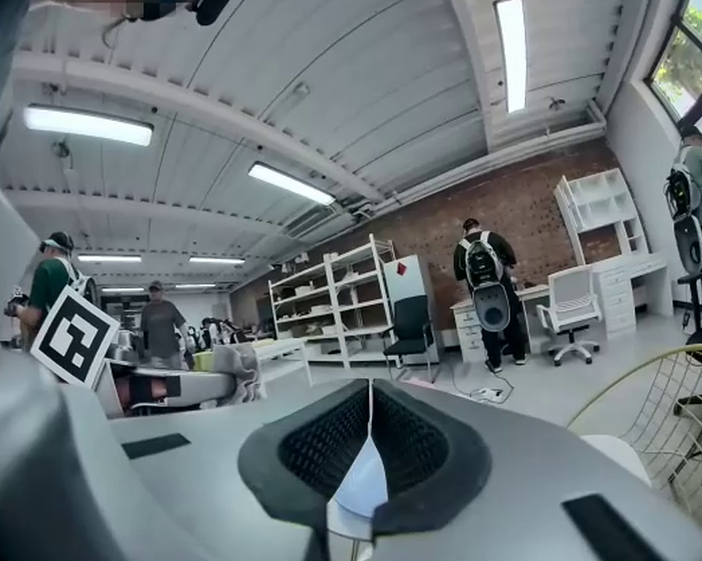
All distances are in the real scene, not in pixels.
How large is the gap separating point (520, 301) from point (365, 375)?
2209 mm

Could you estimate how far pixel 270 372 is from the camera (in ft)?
5.37

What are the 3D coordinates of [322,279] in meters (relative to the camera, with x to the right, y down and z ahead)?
(-0.606, -0.016, 4.362)

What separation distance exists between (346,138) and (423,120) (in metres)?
0.94

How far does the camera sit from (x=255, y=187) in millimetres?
2685

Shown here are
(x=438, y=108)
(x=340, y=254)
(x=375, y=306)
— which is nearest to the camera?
(x=438, y=108)

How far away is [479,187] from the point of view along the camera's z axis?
254.7 centimetres

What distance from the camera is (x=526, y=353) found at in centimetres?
176.8

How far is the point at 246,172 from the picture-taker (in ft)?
7.67

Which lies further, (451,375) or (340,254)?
(340,254)

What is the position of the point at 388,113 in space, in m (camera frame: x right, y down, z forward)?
(0.369, -1.814, 1.814)

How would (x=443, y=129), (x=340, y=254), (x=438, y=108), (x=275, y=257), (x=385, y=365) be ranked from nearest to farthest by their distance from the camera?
(x=438, y=108)
(x=443, y=129)
(x=385, y=365)
(x=340, y=254)
(x=275, y=257)

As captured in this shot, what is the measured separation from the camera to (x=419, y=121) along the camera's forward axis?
6.373 ft

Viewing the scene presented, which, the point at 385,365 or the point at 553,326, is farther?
the point at 385,365

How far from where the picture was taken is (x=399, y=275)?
274.4 centimetres

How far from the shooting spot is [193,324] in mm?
5247

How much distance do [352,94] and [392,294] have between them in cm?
241.9

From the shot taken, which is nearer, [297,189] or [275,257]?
[297,189]

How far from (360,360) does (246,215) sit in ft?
10.34

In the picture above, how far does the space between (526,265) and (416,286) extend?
5.184 ft

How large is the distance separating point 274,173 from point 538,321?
11.534 ft

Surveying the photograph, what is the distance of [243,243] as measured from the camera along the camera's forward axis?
449.0cm

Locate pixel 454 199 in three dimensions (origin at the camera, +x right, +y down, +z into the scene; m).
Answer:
(1.588, -1.275, 2.800)
